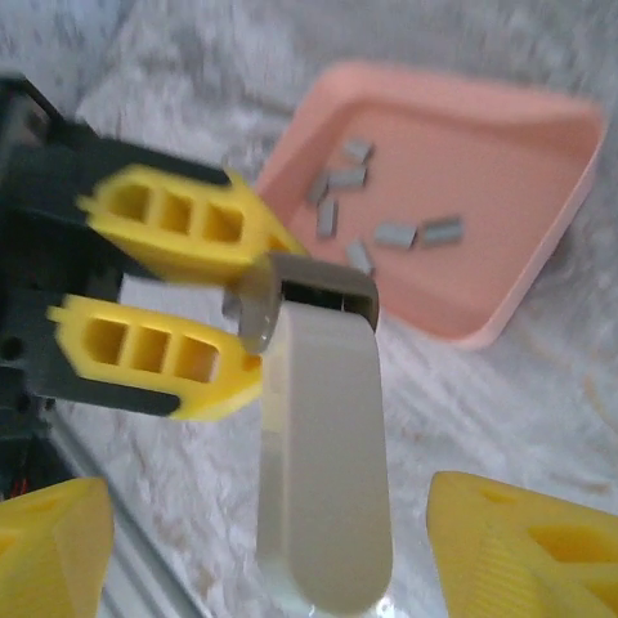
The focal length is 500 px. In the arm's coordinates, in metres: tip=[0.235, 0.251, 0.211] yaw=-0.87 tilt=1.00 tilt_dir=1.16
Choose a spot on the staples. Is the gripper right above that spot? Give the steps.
Staples: pixel (395, 236)
Going straight down, the gripper lands at: (270, 499)
Gap right in the picture ≈ -0.029 m (measured parallel to the ground, though from here the point appears right of the landing spot)
Gap up in the picture ≈ 0.158 m
Picture right, in the arm's axes = (cos(yaw), sin(yaw)) = (cos(-0.87), sin(-0.87)) = (0.645, -0.764)
Picture up, in the arm's axes = (-sin(yaw), cos(yaw)) = (0.764, 0.645)
Move = gap right × picture right + gap up × picture up = -0.029 × (0.645, -0.764) + 0.158 × (0.764, 0.645) = (0.102, 0.124) m
New position = tip + move = (0.235, 0.251) + (0.102, 0.124) = (0.337, 0.375) m
Length of the move = √(0.102² + 0.124²) = 0.161 m
Lined up (within 0.02 m)? 0.161 ≥ 0.02, so no
